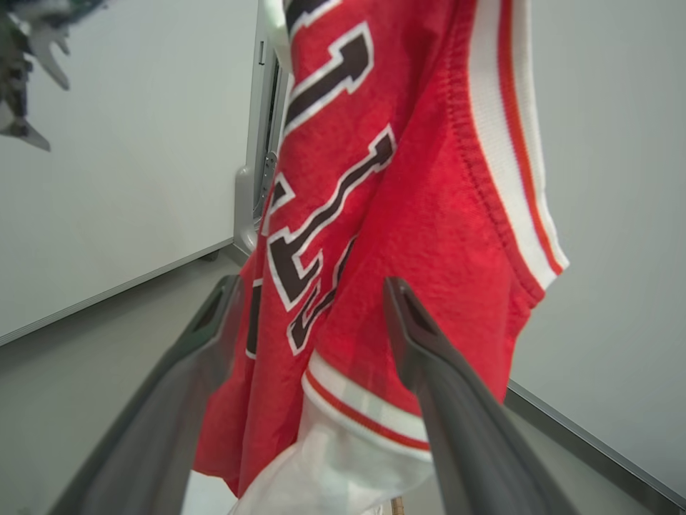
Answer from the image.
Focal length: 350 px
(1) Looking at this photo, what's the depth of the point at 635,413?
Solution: Around 0.55 m.
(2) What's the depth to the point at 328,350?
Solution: Its depth is about 0.13 m.
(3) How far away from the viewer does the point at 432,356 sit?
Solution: That's 0.08 m.
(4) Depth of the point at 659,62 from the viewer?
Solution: Somewhere near 0.40 m.
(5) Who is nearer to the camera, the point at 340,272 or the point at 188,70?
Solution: The nearer one is the point at 340,272.
